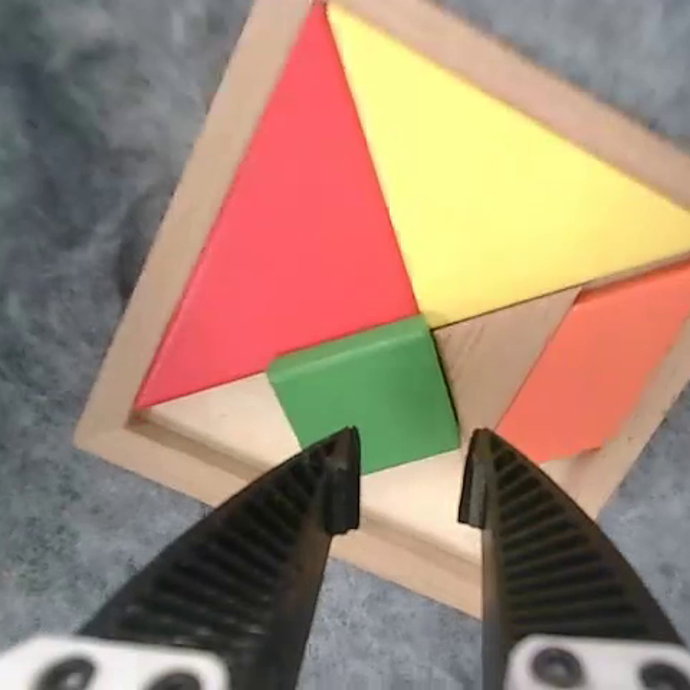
the green square aperture needed	3.7 cm
the wooden tray distance to camera	14.2 cm
